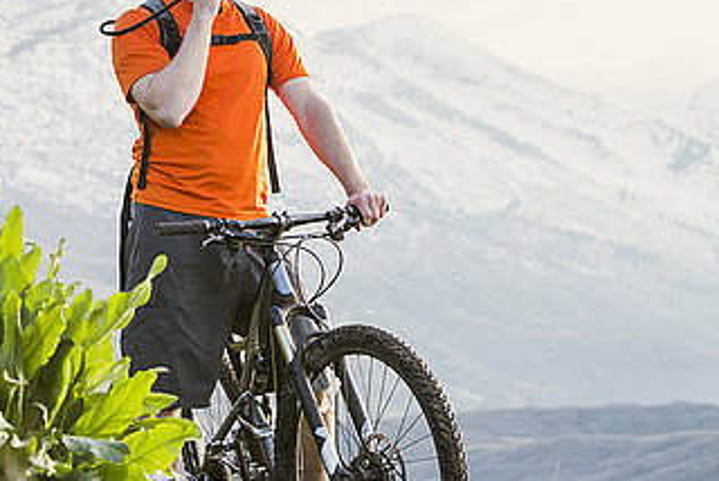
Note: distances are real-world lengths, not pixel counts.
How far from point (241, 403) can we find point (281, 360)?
1.24ft

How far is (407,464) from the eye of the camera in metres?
5.27

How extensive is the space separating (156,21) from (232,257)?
0.92 meters

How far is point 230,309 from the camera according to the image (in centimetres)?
575

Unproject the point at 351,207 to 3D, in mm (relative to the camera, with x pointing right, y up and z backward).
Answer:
(-28, 118, -5509)

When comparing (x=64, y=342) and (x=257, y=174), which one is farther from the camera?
(x=257, y=174)

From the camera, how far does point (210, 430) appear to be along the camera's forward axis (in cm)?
616

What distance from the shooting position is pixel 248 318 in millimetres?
5830

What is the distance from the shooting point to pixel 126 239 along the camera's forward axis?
19.5ft

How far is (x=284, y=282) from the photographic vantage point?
18.6 ft

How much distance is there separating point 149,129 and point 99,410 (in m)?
1.36

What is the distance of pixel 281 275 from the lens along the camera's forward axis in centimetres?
566

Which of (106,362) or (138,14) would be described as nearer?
(106,362)

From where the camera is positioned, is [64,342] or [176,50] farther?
[176,50]

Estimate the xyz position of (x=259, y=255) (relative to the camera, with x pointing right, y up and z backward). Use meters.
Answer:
(-0.37, -0.05, -5.69)

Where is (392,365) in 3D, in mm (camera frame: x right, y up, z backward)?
(111, -424, -5165)

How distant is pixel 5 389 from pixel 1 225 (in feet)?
1.81

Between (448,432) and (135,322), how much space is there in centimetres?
138

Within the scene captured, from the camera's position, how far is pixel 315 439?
5.47 metres

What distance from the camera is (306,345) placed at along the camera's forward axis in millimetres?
5482

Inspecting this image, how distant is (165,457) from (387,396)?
1.00 metres
